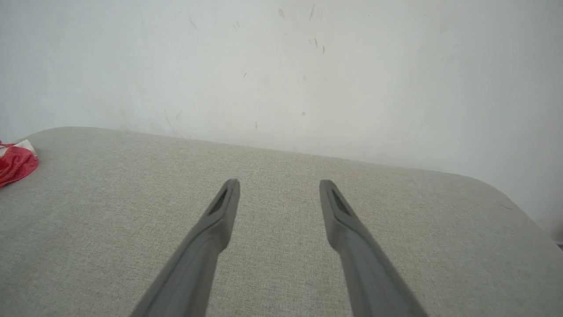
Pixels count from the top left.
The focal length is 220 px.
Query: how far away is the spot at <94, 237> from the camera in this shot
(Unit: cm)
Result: 25.0 cm.
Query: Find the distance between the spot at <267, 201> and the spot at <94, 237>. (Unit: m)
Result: 0.213 m.
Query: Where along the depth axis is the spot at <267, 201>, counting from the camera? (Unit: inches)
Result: 12.5 in.
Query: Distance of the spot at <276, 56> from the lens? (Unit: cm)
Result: 49.3 cm.
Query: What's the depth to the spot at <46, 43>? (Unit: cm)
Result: 55.8 cm.
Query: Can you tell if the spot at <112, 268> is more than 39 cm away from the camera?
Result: No.
